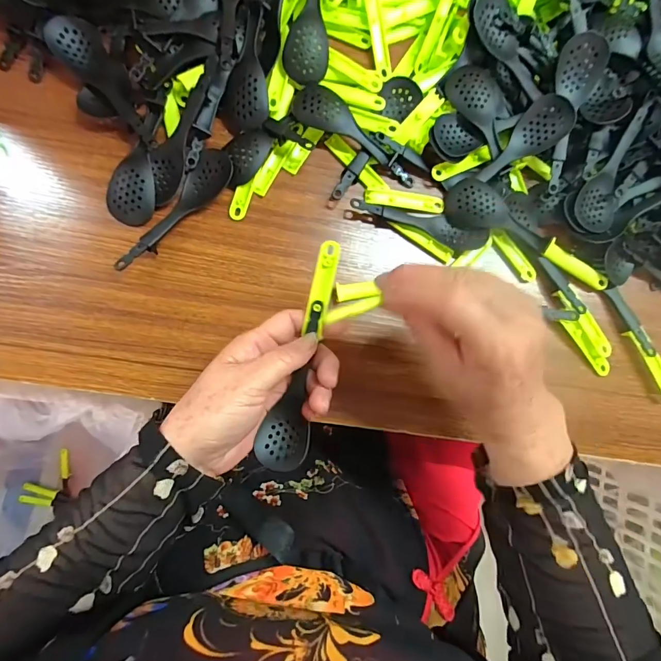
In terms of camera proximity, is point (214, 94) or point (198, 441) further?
point (214, 94)

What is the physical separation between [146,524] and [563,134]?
459 millimetres

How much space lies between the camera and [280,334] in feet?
0.966

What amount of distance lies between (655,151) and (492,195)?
15.3 centimetres

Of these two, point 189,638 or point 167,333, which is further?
point 167,333

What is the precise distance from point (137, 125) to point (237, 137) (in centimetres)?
8.1

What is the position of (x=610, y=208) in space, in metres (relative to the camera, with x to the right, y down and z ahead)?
(0.265, -0.115, 0.369)

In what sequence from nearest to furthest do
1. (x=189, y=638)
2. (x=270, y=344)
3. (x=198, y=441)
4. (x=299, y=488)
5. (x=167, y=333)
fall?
1. (x=189, y=638)
2. (x=198, y=441)
3. (x=270, y=344)
4. (x=167, y=333)
5. (x=299, y=488)

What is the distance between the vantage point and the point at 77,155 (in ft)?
1.092

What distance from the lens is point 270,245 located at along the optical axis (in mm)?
347

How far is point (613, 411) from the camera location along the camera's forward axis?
1.240ft

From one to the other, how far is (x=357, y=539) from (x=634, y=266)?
1.233ft

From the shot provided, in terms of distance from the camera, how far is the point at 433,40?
36.9 centimetres

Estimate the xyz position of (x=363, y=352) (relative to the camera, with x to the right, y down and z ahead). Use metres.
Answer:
(0.030, 0.020, 0.355)

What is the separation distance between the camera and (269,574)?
29.6 centimetres

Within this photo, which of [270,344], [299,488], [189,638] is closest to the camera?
[189,638]

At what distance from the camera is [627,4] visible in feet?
1.195

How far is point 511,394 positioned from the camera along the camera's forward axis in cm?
23.5

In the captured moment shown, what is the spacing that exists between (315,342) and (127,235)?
0.624 ft

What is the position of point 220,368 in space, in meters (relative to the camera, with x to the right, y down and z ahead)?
(-0.073, 0.026, 0.260)

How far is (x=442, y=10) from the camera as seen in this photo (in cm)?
36.6

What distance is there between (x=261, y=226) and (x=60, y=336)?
0.622 feet
